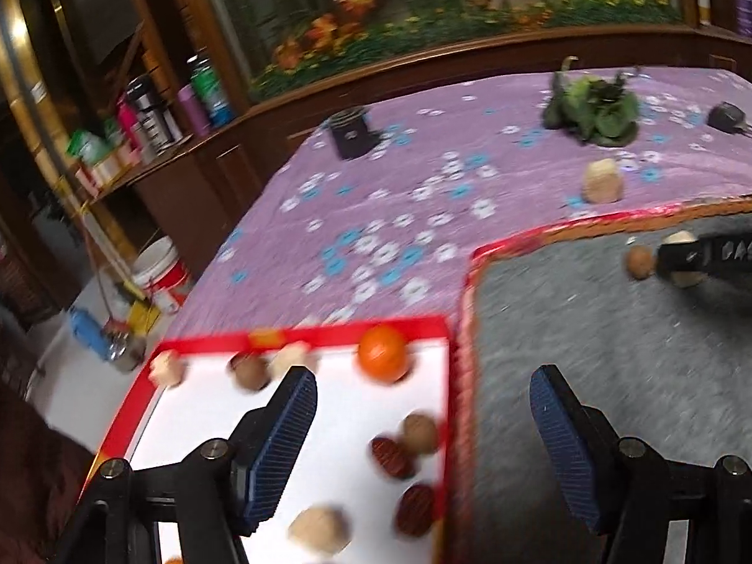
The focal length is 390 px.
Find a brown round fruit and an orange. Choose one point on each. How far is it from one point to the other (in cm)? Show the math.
Brown round fruit: pixel (639, 260), depth ≈ 22.2 cm
Orange: pixel (380, 356), depth ≈ 21.3 cm
Gap in the image plane ≈ 17.4 cm
Depth gap = 22.2 − 21.3 = 0.9 cm
Straight-line distance = √(gap in the image plane² + depth gap²) = √(17.4² + 0.9²) = 17.4 cm
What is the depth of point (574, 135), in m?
0.417
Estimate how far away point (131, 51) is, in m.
1.240
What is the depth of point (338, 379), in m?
0.238
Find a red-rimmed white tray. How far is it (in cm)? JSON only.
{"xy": [156, 426], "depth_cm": 23.5}
